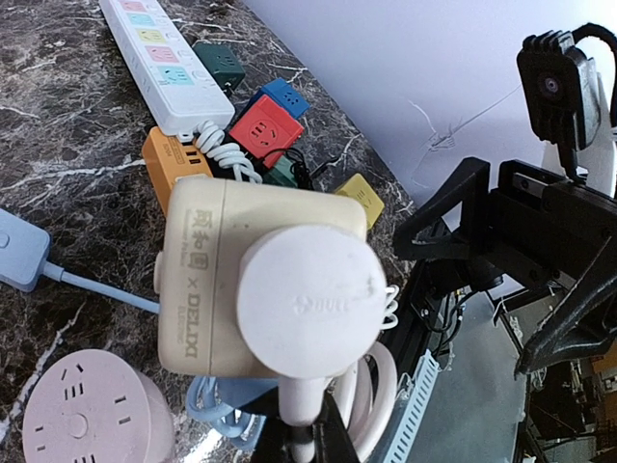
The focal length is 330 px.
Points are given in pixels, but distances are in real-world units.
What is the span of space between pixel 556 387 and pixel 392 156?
3177 mm

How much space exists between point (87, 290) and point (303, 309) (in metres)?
0.23

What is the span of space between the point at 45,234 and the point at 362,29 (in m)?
0.66

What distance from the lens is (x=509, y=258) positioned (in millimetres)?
174

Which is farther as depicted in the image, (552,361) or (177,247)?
(552,361)

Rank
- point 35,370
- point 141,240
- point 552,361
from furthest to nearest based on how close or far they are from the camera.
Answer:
point 141,240, point 35,370, point 552,361

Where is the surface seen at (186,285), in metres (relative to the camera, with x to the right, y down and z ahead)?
(-0.027, 0.012, 0.074)

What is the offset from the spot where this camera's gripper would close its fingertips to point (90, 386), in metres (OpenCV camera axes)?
(-0.109, 0.024, 0.039)

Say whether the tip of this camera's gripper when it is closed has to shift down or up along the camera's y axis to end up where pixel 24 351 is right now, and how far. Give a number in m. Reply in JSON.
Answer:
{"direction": "down", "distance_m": 0.029}

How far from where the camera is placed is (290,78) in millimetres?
551

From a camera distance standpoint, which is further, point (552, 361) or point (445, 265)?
point (445, 265)

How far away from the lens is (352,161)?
549 mm

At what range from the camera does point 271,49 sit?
566 mm

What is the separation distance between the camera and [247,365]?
77mm

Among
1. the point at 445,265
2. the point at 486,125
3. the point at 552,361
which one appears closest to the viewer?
the point at 552,361

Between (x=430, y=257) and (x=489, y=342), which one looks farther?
(x=489, y=342)

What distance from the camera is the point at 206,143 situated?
0.948 feet

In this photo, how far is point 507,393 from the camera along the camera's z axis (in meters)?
0.58

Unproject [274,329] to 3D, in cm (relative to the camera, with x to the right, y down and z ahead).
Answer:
(-0.5, 1.8, 6.0)

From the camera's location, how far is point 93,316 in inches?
8.33

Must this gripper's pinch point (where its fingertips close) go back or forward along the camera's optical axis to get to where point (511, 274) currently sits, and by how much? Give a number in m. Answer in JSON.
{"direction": "forward", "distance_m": 0.080}

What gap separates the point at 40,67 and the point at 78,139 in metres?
0.12

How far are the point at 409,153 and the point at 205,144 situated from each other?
51.1 cm

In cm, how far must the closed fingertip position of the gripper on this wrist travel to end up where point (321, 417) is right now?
1.7

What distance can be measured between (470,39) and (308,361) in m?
0.67

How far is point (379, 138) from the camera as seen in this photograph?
693 mm

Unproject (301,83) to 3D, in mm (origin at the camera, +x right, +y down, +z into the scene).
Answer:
(2, -274, 568)
